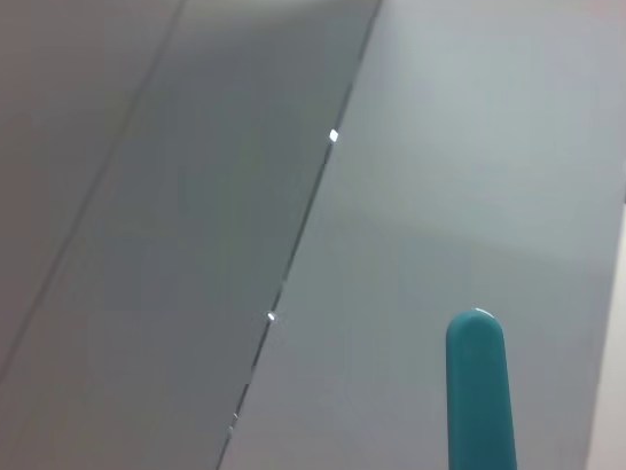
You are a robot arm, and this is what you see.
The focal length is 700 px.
How far does the camera sit from pixel x=515, y=378 (m)? Return JSON. Answer: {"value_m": 0.823}
From where this photo was taken, how far away is pixel x=42, y=17 (m)? Return JSON. Answer: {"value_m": 0.478}
depth of pixel x=580, y=445
(Unit: m) Return JSON. Answer: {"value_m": 0.777}
